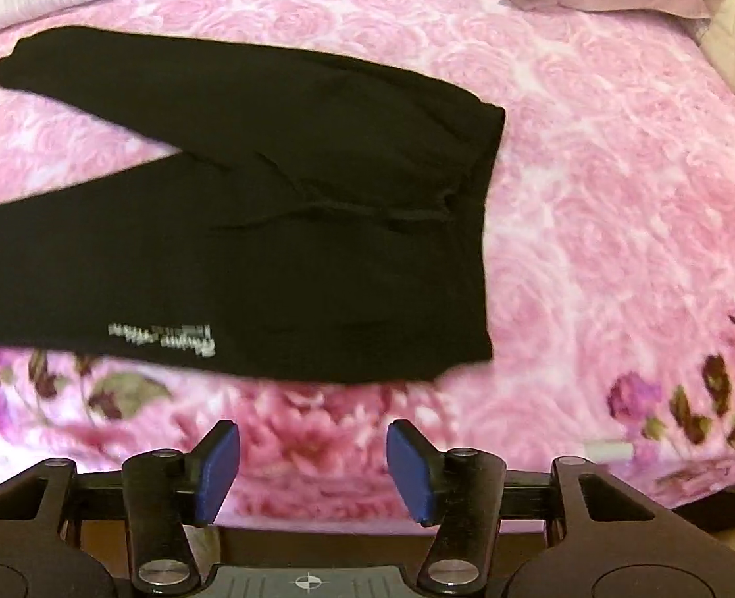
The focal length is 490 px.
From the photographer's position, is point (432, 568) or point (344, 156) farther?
point (344, 156)

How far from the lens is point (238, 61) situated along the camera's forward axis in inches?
23.85

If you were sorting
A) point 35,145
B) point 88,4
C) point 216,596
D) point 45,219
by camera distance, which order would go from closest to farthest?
point 216,596 → point 45,219 → point 35,145 → point 88,4

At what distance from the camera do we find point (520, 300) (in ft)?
1.46

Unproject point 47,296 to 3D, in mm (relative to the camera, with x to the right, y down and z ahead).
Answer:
(-324, -5, 424)

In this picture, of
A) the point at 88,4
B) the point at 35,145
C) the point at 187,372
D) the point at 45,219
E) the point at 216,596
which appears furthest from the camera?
the point at 88,4

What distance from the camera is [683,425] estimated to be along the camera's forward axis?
38.4cm

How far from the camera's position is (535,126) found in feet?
1.88

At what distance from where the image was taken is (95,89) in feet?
1.95

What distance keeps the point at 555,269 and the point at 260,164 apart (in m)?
0.32

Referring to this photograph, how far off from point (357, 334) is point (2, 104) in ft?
2.34

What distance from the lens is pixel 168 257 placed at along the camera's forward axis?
1.470ft

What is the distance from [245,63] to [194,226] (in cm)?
28.6

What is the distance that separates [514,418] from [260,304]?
0.789 ft

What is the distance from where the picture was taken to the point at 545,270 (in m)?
0.46

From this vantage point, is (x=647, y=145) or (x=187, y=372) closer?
(x=187, y=372)

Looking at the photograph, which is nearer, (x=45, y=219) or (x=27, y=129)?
(x=45, y=219)

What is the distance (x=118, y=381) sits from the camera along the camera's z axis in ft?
1.29

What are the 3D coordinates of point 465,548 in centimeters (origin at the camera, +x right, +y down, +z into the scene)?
(1.5, 3.6, 6.5)

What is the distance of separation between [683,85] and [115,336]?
888mm

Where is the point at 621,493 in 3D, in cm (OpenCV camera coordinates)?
(4.7, 3.5, 7.6)

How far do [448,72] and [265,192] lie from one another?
1.067 feet

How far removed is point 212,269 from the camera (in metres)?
0.44
